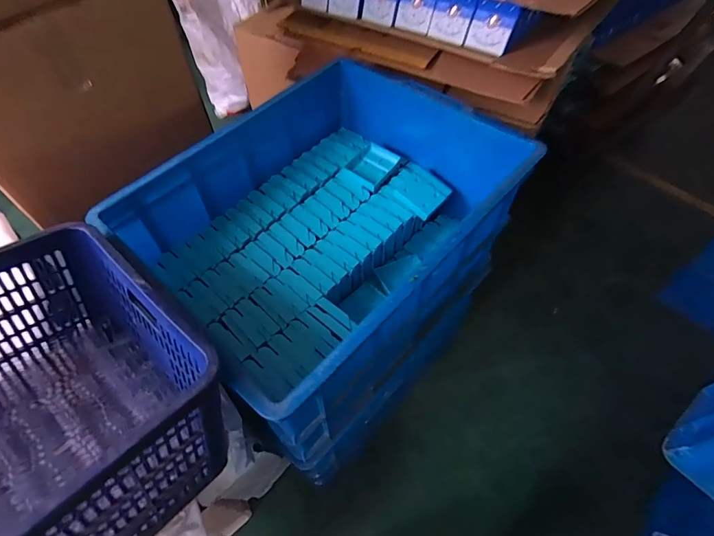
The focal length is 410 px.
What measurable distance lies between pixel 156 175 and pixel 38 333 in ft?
1.229

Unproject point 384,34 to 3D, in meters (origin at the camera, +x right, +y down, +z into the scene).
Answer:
(0.063, -0.588, 1.034)

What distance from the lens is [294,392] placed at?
1.783 feet

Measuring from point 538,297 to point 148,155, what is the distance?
180.9 cm

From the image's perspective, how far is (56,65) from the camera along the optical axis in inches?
28.47

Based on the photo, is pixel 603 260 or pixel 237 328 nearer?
pixel 237 328

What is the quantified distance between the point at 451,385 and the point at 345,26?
1050mm

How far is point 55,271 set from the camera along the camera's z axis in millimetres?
680

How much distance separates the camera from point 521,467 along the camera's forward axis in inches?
43.08

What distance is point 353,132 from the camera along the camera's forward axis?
1.135 meters

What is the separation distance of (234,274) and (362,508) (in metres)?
0.785

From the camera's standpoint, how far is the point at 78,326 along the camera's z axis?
0.761m

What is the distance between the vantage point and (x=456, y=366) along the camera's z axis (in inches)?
50.24

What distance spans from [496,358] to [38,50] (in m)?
1.435

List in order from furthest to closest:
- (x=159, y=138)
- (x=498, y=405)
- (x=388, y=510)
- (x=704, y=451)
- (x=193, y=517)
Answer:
(x=498, y=405) > (x=388, y=510) > (x=159, y=138) > (x=704, y=451) > (x=193, y=517)

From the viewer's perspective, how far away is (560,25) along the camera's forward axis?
951mm

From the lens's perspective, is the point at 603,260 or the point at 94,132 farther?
the point at 603,260

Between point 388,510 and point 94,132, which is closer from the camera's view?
point 94,132

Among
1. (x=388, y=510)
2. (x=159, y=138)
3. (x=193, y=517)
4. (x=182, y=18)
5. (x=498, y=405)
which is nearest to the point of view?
(x=193, y=517)

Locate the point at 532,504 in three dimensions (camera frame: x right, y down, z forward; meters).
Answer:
(0.433, 0.593, 1.064)

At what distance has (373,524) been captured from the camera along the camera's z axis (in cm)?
114.8

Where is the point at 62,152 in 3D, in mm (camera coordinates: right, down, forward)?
(-645, -252, 826)

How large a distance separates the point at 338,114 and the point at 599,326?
58.91 inches
